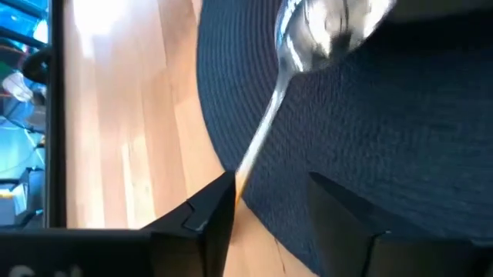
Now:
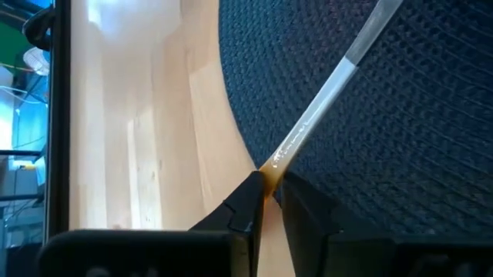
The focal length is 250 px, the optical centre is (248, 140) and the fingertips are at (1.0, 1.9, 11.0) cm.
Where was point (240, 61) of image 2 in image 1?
[213, 95]
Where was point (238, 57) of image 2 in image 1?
[211, 92]
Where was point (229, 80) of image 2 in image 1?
[205, 111]
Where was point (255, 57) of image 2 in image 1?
[223, 93]
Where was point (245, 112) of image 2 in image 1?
[219, 135]
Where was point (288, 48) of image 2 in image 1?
[247, 87]
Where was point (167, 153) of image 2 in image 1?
[158, 171]
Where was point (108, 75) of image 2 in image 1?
[102, 106]
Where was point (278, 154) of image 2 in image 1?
[242, 164]
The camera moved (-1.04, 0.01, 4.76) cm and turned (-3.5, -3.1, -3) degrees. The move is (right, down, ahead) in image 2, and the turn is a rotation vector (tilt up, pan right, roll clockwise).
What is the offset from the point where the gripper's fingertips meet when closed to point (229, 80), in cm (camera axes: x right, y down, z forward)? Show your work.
Match in image 1: (205, 111)
Lens distortion: small
Corrected for the turn = (205, 111) rotated by (3.5, 3.1, 3) degrees = (220, 94)
Shift in y = 94 - 80 = 14 px
Pixels from centre = 94 - 140 = -46 px
Depth = (focal length * move down - pixels from centre * move ahead) / shift = (250 * 0.01 - (-46) * 4.76) / 14 = (2.5 - (-218.96)) / 14 = 221.46 / 14 = 15.8 cm
Right of the camera = (x - centre x) * depth / focal length = (229 - 248) * 15.8 / 250 = -1.2 cm
Down from the camera = (y - centre y) * depth / focal length = (80 - 140) * 15.8 / 250 = -3.8 cm
Offset = (right, down, depth) - fingertips = (-1.2, -3.8, 15.8) - (1.0, 1.9, 11.0) = (-2.2, -5.7, 4.8) cm
Is that point where the fingertips would close? no
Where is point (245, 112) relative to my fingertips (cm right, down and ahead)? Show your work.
Match in image 1: (219, 135)
Lens distortion: small
Corrected for the turn = (219, 135) rotated by (3.5, 3.1, 3) degrees = (233, 119)
Shift in x = 233 - 245 = -12 px
Pixels from centre = 233 - 248 = -15 px
Depth = (focal length * move right - pixels from centre * move ahead) / shift = (250 * (-1.04) - (-15) * 4.76) / (-12) = (-260 - (-71.4)) / (-12) = -188.6 / (-12) = 15.7 cm
Right of the camera = (x - centre x) * depth / focal length = (245 - 248) * 15.7 / 250 = -0.2 cm
Down from the camera = (y - centre y) * depth / focal length = (112 - 140) * 15.7 / 250 = -1.8 cm
Offset = (right, down, depth) - fingertips = (-0.2, -1.8, 15.7) - (1.0, 1.9, 11.0) = (-1.2, -3.7, 4.7) cm
Is that point where the fingertips would close? no
